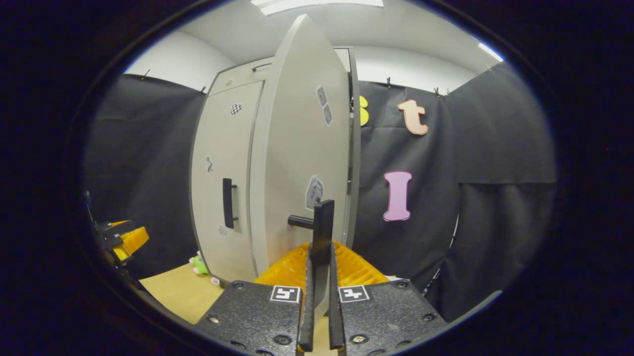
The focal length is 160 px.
Pixel [242, 82]: less than 60 cm from camera? Answer: Yep.
which is deeper pixel [219, 277] or pixel [238, 283] Answer: Pixel [219, 277] is further.
closer to camera: pixel [188, 132] or pixel [427, 107]? Answer: It's pixel [427, 107].
What's the range from the camera to pixel [441, 172]? A rough figure will do. Answer: Close to 74 cm.
